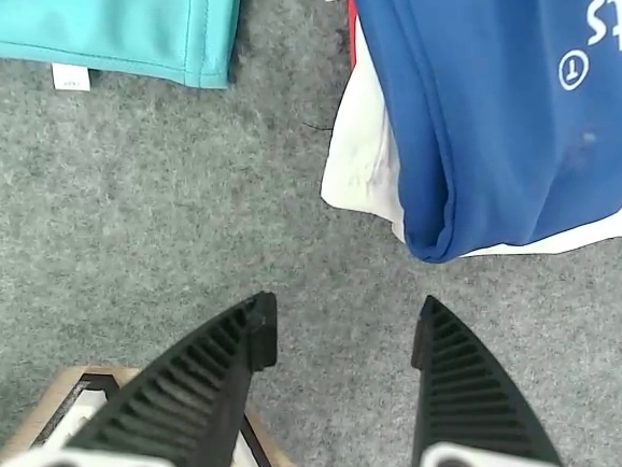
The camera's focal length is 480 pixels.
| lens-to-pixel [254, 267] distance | 229 mm |
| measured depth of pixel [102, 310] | 224 mm |
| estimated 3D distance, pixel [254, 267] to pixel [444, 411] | 150 mm |
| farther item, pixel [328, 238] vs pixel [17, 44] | Pixel [328, 238] |
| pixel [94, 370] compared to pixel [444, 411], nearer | Pixel [444, 411] |
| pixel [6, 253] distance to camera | 213 mm |
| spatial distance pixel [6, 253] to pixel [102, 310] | 47 mm |
